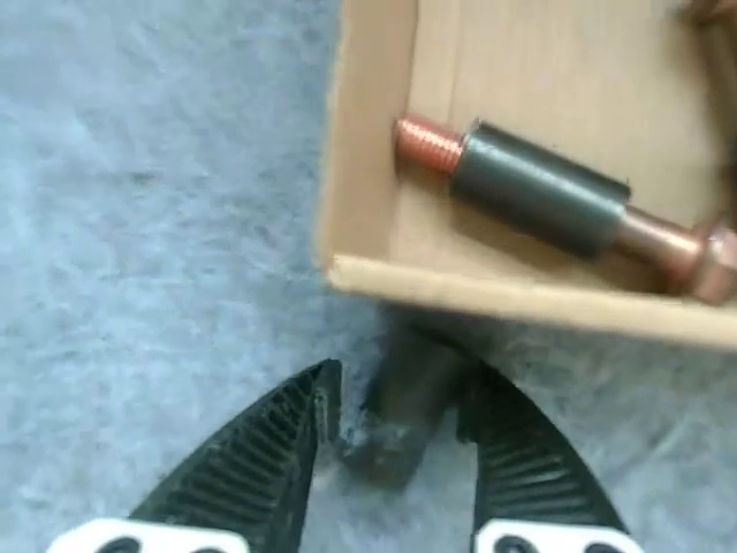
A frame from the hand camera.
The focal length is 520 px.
How long is the short dark metal sleeve seen at (556, 201)?
34 millimeters

Before I do anything, I need to know how wide the short dark metal sleeve seen at (556, 201) is.
17 millimeters

Compute the norm of the vector from the short dark metal sleeve seen at (556, 201) to the brown cardboard box seen at (600, 81).
32 millimeters

